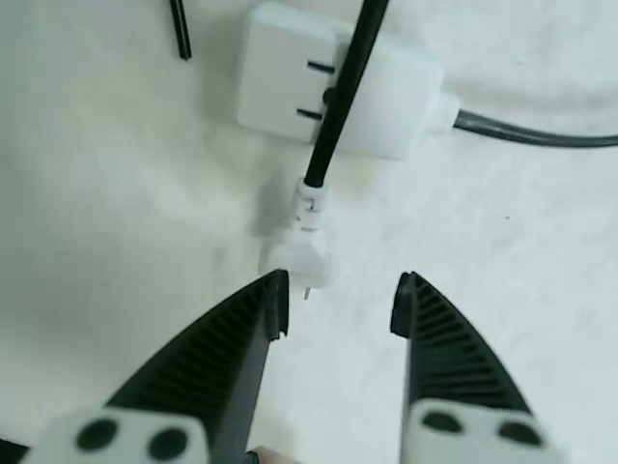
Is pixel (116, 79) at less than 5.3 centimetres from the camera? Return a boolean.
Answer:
false
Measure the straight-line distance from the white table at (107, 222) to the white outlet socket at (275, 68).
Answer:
Approximately 8.3 centimetres.
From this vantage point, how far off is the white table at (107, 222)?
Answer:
14.8 centimetres or so.
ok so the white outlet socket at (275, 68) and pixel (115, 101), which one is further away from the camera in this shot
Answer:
Pixel (115, 101) lies farther out.
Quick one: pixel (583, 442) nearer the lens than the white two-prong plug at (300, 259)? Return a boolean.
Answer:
false
